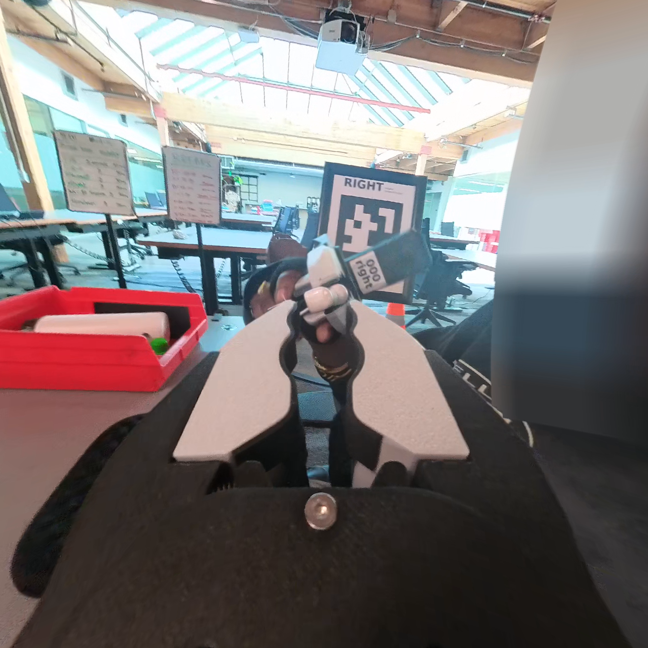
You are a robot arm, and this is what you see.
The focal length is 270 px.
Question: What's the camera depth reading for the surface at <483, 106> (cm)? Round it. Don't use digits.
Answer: Four hundred eighty-four centimetres.

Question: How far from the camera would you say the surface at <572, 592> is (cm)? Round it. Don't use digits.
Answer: Four centimetres.

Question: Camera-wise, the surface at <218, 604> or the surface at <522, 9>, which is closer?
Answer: The surface at <218, 604>.

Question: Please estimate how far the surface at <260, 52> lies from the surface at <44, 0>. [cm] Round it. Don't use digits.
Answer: Two hundred fifty-eight centimetres.

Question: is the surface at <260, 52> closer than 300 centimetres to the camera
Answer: No.

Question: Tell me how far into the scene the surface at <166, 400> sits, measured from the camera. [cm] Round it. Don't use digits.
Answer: Eight centimetres.

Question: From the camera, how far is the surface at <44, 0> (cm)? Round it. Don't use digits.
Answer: Three hundred six centimetres.

